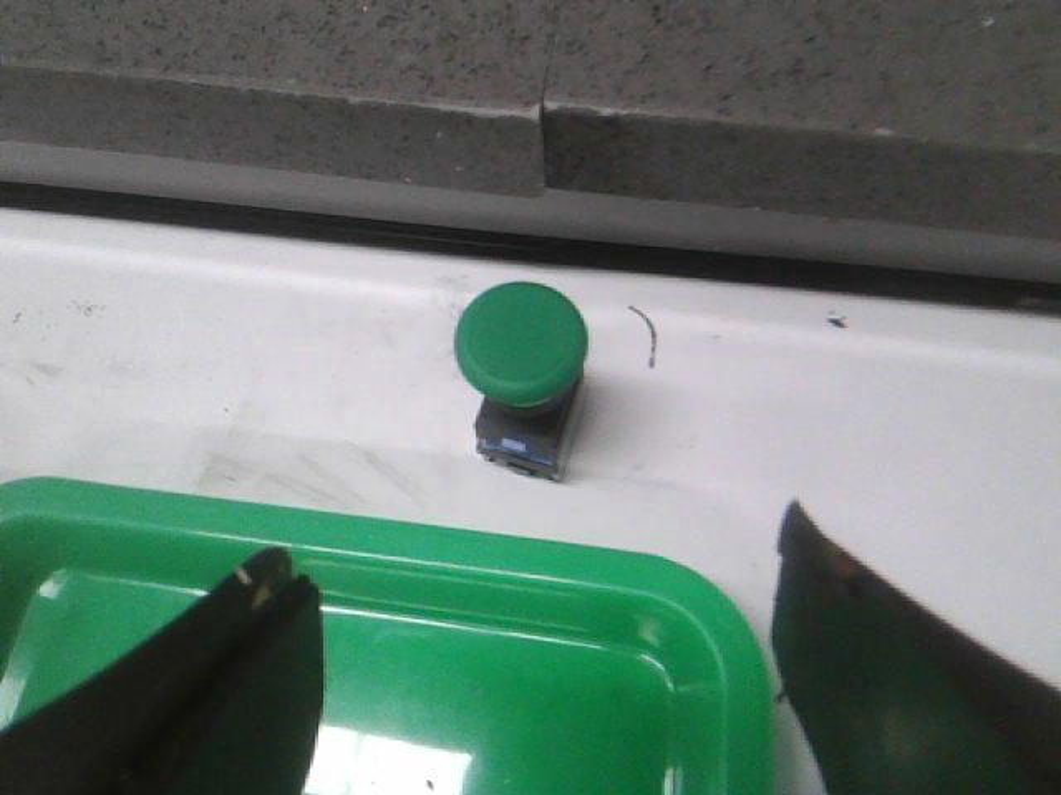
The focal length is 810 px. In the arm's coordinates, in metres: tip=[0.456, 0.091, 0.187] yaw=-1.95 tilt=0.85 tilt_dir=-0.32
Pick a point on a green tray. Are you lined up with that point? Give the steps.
Green tray: pixel (499, 663)
Spot straight below the gripper: (581, 716)
Offset right in the picture ≈ -0.025 m
Offset up in the picture ≈ 0.016 m
Picture right, in the arm's axes = (cos(yaw), sin(yaw)) = (cos(-1.95), sin(-1.95)) = (-0.370, -0.929)
Picture up, in the arm's axes = (-sin(yaw), cos(yaw)) = (0.929, -0.370)
Move = offset right × picture right + offset up × picture up = -0.025 × (-0.370, -0.929) + 0.016 × (0.929, -0.370) = (0.024, 0.017) m
Goal = tip + move = (0.456, 0.091) + (0.024, 0.017) = (0.480, 0.108) m
Length of the move = √(0.024² + 0.017²) = 0.029 m
Lined up (within 0.02 m)? 0.029 ≥ 0.02, so no
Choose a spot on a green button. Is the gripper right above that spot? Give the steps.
Green button: pixel (521, 332)
Spot straight below the gripper: (581, 716)
Offset right in the picture ≈ -0.010 m
Offset up in the picture ≈ 0.093 m
Picture right, in the arm's axes = (cos(yaw), sin(yaw)) = (cos(-1.95), sin(-1.95)) = (-0.370, -0.929)
Picture up, in the arm's axes = (-sin(yaw), cos(yaw)) = (0.929, -0.370)
Move = offset right × picture right + offset up × picture up = -0.010 × (-0.370, -0.929) + 0.093 × (0.929, -0.370) = (0.090, -0.025) m
Goal = tip + move = (0.456, 0.091) + (0.090, -0.025) = (0.546, 0.066) m
Length of the move = √(0.090² + (-0.025)²) = 0.093 m
Lined up (within 0.02 m)? 0.093 ≥ 0.02, so no
